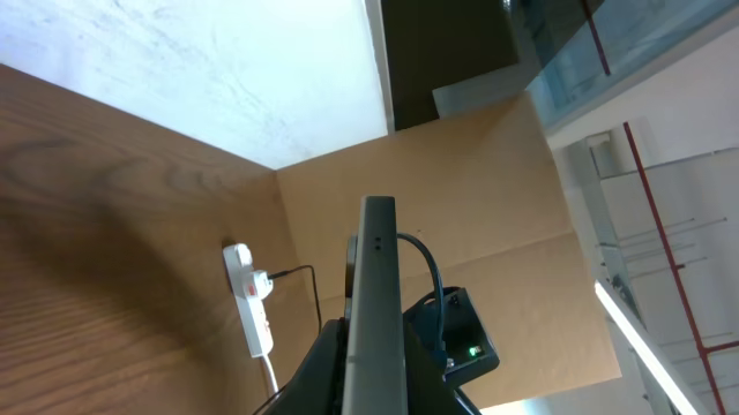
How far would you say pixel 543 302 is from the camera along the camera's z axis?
1.025 metres

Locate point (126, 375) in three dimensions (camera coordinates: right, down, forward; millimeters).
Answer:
(-263, 179, 396)

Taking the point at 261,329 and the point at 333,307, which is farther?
the point at 333,307

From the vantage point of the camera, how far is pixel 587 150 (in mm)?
3253

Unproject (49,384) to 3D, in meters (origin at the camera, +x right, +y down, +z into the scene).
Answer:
(-0.277, 0.151, 0.317)

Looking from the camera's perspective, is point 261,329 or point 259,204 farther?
point 259,204

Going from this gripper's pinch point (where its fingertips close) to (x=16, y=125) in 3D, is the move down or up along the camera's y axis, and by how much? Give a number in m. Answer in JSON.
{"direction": "up", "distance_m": 0.113}

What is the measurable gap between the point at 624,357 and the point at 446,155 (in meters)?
3.260

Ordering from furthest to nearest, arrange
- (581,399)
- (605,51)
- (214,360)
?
(581,399) > (605,51) > (214,360)

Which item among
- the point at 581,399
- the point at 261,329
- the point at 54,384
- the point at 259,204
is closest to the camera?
the point at 54,384

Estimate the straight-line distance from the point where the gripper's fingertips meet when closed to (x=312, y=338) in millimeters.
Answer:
1004

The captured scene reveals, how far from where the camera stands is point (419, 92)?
3.392ft

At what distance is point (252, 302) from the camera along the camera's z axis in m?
0.677

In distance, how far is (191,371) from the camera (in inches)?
19.61

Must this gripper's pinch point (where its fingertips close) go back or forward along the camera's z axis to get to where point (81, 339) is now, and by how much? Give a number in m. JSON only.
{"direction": "forward", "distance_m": 0.262}

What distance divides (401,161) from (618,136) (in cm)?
269.8

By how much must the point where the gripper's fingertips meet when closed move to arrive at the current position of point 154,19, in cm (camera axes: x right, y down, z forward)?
(-21.2, -21.8, 26.5)

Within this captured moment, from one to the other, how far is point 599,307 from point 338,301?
0.719 m

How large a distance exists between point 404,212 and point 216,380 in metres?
0.662

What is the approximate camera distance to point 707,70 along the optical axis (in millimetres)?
2050

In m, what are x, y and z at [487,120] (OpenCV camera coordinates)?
(0.323, -0.246, 1.052)

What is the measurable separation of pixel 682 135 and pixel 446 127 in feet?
8.411

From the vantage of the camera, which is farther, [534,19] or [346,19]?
[534,19]

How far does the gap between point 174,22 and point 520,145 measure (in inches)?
35.46

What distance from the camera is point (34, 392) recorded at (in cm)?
30.4

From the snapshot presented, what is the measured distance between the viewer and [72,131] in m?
0.417

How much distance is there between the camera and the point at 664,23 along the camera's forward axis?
2.390 metres
